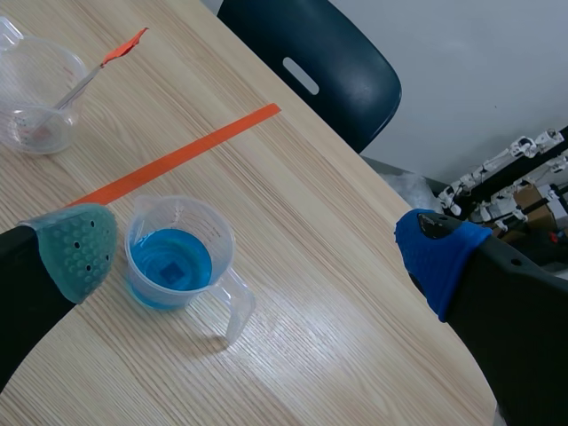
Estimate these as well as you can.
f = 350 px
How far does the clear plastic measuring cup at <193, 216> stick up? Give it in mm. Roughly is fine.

92 millimetres

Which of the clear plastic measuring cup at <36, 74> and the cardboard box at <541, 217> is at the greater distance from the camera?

the cardboard box

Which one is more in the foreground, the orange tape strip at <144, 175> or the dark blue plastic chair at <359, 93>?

the orange tape strip

